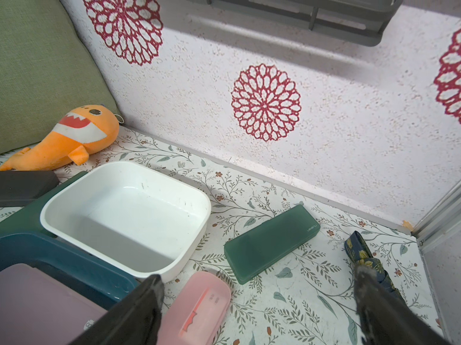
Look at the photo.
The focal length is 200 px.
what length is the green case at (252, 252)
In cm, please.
~19.6 centimeters
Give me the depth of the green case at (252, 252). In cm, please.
~36.8 centimeters
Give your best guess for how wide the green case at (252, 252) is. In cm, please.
~7.1 centimeters
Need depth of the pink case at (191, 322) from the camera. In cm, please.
~28.6 centimeters
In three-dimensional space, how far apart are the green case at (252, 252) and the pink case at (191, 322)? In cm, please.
~13.5 centimeters
